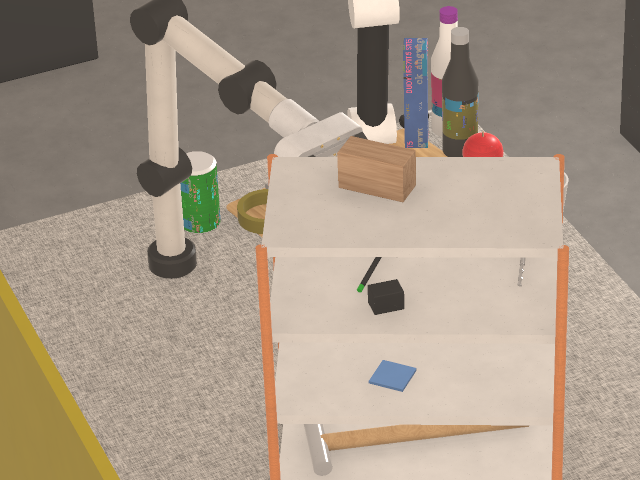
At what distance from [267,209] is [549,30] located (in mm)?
2640

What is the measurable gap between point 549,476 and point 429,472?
168 millimetres

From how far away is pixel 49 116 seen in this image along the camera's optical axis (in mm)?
5502

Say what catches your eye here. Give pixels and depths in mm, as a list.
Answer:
- hammer (380,437): 3439 mm

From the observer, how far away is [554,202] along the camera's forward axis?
319.4 centimetres

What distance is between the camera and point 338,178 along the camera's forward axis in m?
3.230

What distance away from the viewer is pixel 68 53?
565.5 centimetres

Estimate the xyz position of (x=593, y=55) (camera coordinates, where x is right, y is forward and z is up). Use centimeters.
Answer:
(63.5, 563.4, 42.8)

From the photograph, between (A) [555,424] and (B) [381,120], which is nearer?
(A) [555,424]

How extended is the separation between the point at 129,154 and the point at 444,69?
146.2 centimetres

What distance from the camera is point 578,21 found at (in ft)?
18.903

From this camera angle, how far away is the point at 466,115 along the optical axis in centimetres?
401.8

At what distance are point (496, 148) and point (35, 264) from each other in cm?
77.9

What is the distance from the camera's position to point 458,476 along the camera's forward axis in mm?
3395

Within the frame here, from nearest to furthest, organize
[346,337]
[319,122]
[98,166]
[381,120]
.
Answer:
[346,337], [319,122], [381,120], [98,166]

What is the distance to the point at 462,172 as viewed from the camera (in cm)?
325.9

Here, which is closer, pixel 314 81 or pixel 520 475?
pixel 520 475

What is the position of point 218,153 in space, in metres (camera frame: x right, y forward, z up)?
(-0.224, 5.354, 0.191)
